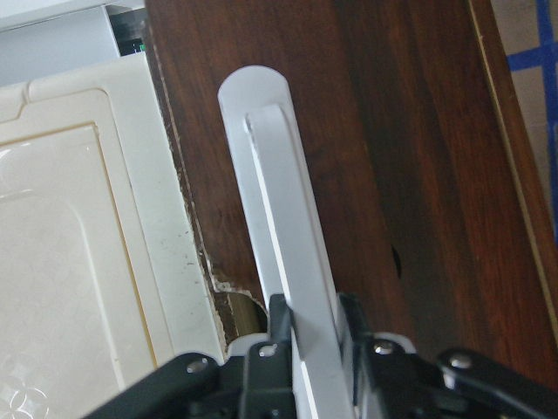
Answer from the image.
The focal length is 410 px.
The white handle near <279, 218> sits 14.6 centimeters from the camera.
The point at <227, 285> sits 17.6 centimeters from the camera.
The point at <150, 98> sits 24.2 centimeters from the camera.
The point at <360, 257> sits 18.3 centimeters from the camera.
The point at <321, 313> sits 14.4 centimeters from the camera.
The point at <378, 180> sits 24.1 centimeters from the camera.
